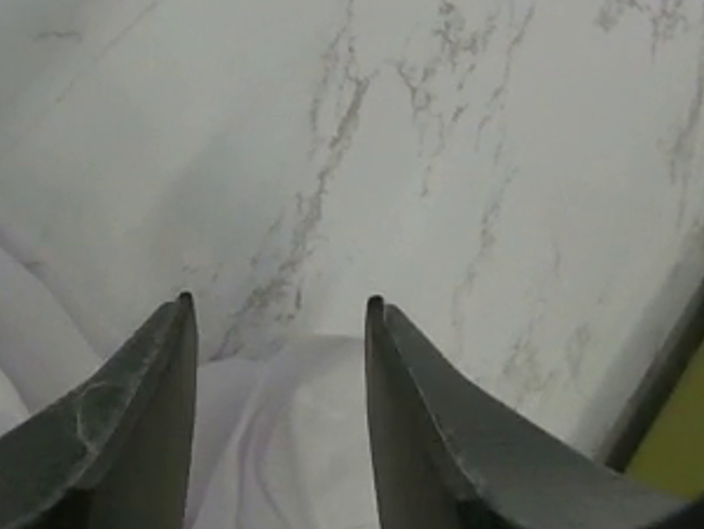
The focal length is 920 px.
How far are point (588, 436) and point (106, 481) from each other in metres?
0.433

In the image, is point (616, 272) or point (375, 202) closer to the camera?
point (375, 202)

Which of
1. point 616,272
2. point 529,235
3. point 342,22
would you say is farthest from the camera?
point 616,272

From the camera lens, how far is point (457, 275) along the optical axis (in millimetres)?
375

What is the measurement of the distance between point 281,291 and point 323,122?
0.058 metres

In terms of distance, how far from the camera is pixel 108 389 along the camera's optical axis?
103mm

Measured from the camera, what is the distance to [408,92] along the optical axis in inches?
12.91

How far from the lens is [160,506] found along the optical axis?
107mm

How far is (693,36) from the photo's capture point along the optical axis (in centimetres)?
45.9

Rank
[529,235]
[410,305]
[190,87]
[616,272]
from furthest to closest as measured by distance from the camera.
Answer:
1. [616,272]
2. [529,235]
3. [410,305]
4. [190,87]

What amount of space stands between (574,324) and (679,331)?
0.111 meters

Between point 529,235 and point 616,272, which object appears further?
point 616,272

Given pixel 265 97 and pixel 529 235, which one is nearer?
pixel 265 97

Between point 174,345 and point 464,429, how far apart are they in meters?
0.046

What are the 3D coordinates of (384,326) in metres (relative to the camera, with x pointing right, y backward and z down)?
(0.005, -0.136, 0.009)

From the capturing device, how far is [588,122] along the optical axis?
1.352 ft

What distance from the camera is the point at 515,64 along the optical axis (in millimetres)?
366

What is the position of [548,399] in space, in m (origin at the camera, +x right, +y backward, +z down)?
(0.092, -0.448, 0.063)

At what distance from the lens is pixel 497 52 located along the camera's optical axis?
14.01 inches

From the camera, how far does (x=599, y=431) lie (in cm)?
49.1

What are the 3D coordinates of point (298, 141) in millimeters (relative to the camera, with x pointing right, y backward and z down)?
(-18, -298, -40)

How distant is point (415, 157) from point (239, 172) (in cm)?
8.0
